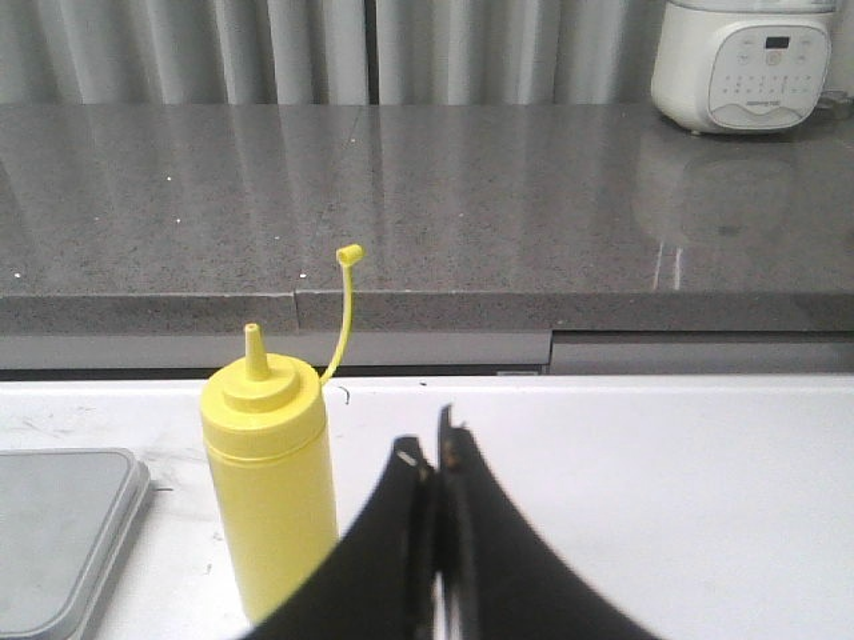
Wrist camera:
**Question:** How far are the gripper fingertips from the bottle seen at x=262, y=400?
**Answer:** 216 millimeters

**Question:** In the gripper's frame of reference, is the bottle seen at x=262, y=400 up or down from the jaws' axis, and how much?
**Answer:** 83 millimeters down

